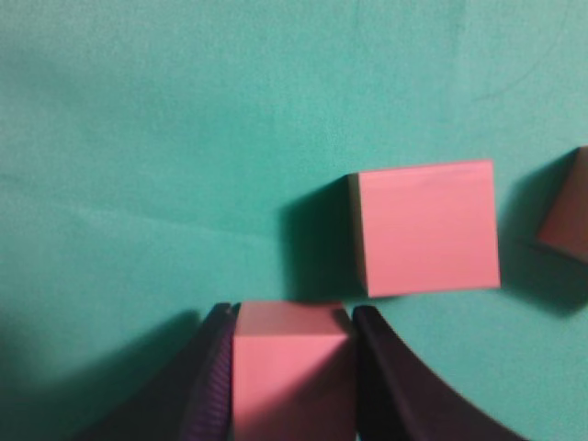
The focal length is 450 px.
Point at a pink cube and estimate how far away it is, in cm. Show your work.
Location: (292, 348)
Opposite edges: (233, 371), (354, 371)
Size in pixels = 354 − 233 = 121 px
Physical size ≈ 2.8 cm
Depth = focal length × physical size / size in pixels = 450 × 2.8 / 121 = 10.4 cm
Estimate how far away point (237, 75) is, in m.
0.135
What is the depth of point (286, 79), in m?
0.135
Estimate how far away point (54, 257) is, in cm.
14.2
